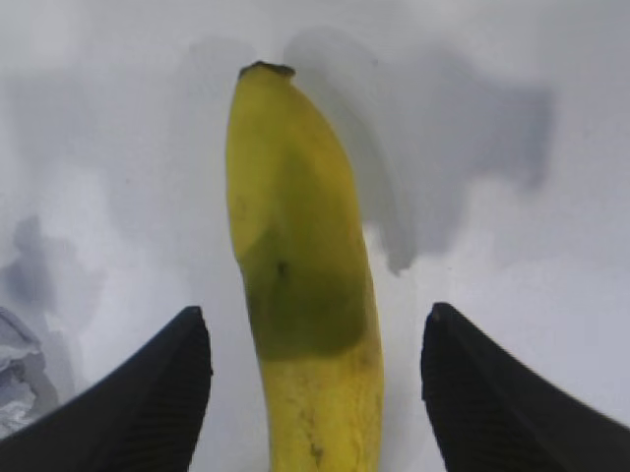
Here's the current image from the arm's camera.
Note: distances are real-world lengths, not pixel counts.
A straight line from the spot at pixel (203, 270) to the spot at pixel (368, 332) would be 6 cm long.
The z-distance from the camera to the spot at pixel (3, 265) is 16 cm.
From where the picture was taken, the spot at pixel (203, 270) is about 15 cm away.
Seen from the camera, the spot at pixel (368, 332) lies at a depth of 12 cm.
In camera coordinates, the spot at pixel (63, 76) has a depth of 14 cm.
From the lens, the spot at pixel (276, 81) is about 12 cm away.
